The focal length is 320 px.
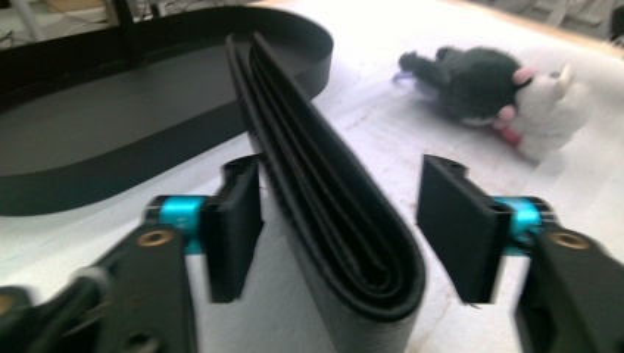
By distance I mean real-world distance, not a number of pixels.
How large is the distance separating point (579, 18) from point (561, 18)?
0.175 meters

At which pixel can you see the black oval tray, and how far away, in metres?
(96, 140), 0.216 metres

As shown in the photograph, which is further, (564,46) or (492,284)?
(564,46)

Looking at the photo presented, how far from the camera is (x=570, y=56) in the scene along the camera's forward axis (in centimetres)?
38.4

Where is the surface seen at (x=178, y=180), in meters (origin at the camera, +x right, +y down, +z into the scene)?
(-0.082, 0.002, 0.196)

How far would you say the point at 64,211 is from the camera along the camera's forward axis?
0.174 meters

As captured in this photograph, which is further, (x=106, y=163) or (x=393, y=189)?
(x=393, y=189)

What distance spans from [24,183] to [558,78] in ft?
1.028

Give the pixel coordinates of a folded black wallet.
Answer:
(331, 214)

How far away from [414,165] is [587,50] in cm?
36.3

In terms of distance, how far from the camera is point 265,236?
0.172 m

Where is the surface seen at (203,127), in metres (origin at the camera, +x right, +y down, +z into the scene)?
(-0.069, -0.031, 0.202)

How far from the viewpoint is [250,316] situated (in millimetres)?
142

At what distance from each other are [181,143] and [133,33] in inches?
5.70

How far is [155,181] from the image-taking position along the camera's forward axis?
0.194m

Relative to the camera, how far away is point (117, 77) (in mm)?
272

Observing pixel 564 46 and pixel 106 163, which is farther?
pixel 564 46

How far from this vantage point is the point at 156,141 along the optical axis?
183mm

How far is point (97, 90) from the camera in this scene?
257 mm
